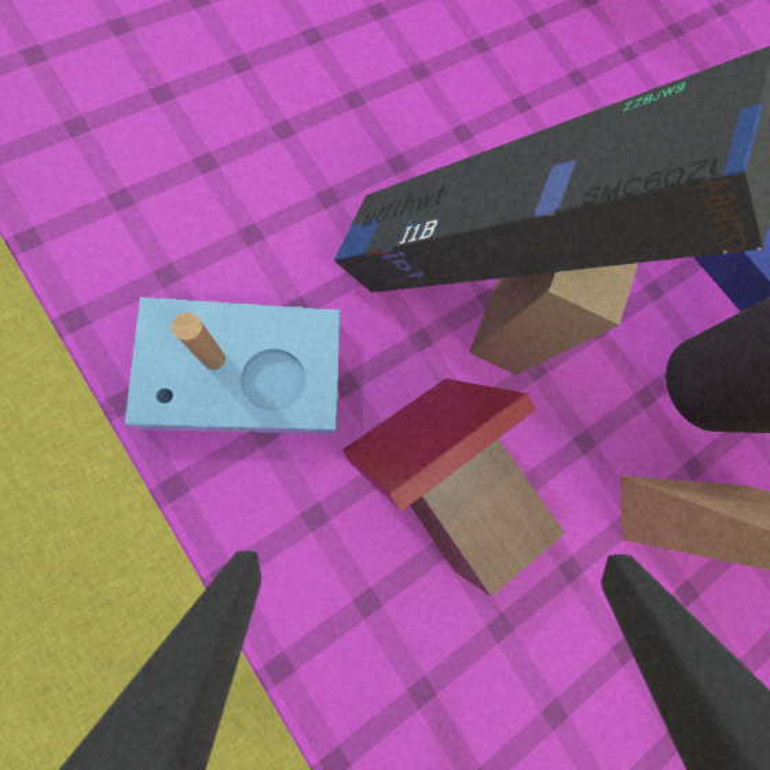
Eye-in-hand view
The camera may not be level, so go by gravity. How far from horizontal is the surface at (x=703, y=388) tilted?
about 83°
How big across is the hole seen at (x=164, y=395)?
about 0.7 cm
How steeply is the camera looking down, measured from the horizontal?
about 76°
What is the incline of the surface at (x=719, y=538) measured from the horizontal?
about 90°
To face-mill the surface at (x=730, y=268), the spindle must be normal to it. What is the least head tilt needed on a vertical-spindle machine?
about 90°
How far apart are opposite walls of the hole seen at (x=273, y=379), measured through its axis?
about 3.0 cm
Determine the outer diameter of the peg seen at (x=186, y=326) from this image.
about 1.1 cm
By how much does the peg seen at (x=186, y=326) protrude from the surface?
about 4.8 cm
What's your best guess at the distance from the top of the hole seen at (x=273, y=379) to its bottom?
about 0.7 cm
